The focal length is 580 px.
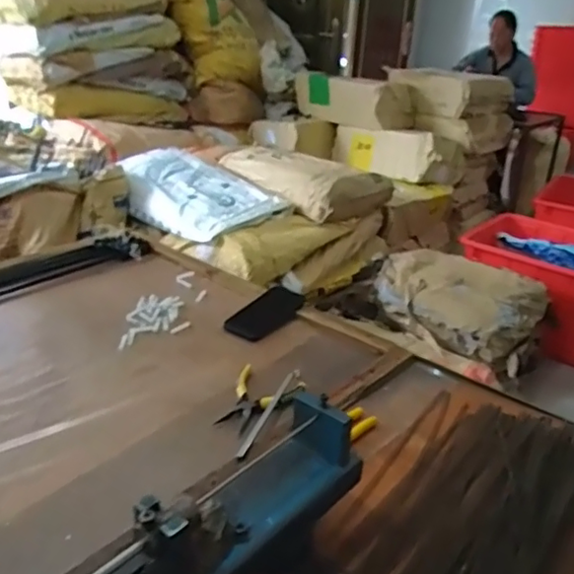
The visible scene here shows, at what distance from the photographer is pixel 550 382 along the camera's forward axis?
6.635ft

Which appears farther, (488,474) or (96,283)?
(96,283)

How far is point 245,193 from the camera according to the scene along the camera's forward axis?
2.22 meters

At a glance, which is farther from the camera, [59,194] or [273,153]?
[273,153]

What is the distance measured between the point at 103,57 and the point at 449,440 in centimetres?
245.9

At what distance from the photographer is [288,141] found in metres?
2.80

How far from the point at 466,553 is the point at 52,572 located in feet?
1.42

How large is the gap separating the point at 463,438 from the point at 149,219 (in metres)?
1.53

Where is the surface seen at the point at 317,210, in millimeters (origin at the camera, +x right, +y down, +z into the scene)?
(108, -275, 2098)

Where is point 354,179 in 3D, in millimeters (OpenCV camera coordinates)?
(248, -396, 2139)

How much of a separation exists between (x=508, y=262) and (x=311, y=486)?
72.06 inches

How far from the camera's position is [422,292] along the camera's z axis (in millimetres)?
2026

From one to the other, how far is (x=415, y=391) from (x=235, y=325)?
34.3 cm

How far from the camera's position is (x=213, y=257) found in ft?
6.34

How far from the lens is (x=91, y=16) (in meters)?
2.50

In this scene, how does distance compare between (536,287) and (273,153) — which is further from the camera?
(273,153)

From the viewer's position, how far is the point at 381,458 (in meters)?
0.76

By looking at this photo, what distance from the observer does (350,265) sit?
2.23 metres

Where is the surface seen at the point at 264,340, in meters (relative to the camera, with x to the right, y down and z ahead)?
(-0.039, 0.095, 1.027)

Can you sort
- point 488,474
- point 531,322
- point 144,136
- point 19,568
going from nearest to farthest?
point 19,568
point 488,474
point 531,322
point 144,136

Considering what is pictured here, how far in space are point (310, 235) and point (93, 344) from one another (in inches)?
39.61

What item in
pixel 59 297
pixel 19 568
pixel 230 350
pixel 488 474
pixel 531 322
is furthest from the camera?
pixel 531 322

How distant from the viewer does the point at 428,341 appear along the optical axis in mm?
1943
